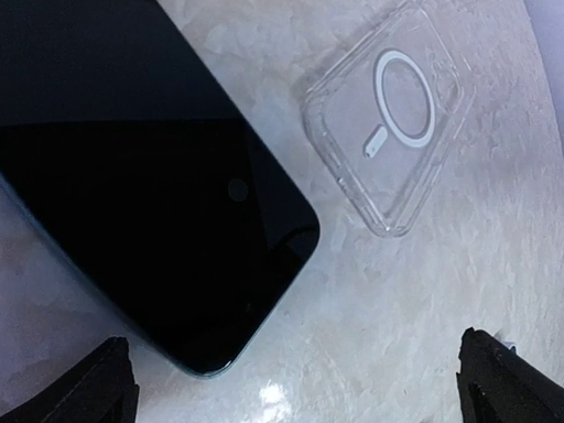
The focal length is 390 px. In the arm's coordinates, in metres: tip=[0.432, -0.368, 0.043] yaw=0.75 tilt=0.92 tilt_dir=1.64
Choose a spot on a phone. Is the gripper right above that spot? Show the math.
Phone: at (117, 142)
Spot straight below the gripper: (244, 344)
Gap right in the image ≈ -0.042 m
Gap up in the image ≈ 0.058 m
Image right, in the arm's axes = (cos(yaw), sin(yaw)) = (cos(0.75), sin(0.75)) = (0.732, 0.682)
Image up, in the arm's axes = (-sin(yaw), cos(yaw)) = (-0.682, 0.732)
Move = gap right · image right + gap up · image up = -0.042 · (0.732, 0.682) + 0.058 · (-0.682, 0.732) = (-0.070, 0.014) m
Target = tip + move = (0.432, -0.368) + (-0.070, 0.014) = (0.362, -0.354) m
Length of the move = √((-0.070)² + 0.014²) = 0.071 m
Lined up (within 0.02 m)? 0.071 ≥ 0.02, so no
